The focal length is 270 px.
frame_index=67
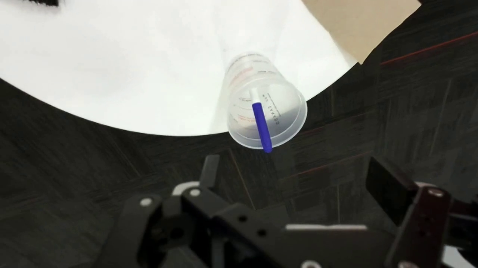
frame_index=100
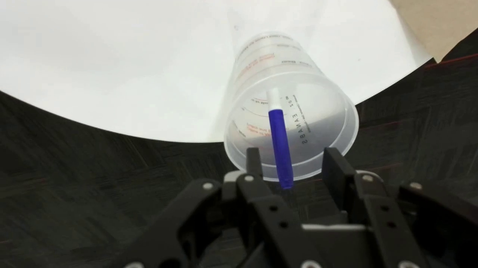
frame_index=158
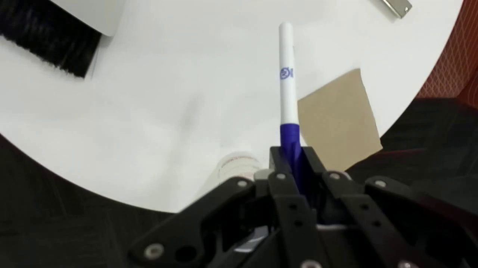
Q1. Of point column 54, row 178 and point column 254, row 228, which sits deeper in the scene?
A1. point column 54, row 178

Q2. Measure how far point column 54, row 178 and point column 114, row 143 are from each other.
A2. 109.4 centimeters

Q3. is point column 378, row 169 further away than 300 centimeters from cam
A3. nope

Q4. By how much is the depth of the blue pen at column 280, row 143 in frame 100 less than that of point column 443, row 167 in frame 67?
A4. 174.7 centimeters

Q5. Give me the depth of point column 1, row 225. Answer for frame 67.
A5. 154.9 centimeters

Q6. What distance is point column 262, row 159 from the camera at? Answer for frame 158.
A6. 42.7 centimeters

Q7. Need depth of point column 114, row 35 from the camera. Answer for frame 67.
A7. 32.5 centimeters

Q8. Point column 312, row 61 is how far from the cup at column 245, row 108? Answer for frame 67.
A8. 14.1 centimeters

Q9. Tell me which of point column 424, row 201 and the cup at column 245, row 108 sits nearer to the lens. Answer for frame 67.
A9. point column 424, row 201

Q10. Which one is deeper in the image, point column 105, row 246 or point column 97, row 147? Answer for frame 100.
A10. point column 105, row 246

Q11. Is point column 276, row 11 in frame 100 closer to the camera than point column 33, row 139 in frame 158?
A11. yep

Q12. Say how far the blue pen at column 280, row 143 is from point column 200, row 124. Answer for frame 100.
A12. 14.2 centimeters

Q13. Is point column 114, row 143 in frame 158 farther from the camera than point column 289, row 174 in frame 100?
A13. yep

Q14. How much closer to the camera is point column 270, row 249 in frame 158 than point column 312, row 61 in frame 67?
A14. 31.2 centimeters

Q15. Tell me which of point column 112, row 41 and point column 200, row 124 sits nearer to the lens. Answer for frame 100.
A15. point column 112, row 41

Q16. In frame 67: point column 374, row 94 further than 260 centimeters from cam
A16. nope

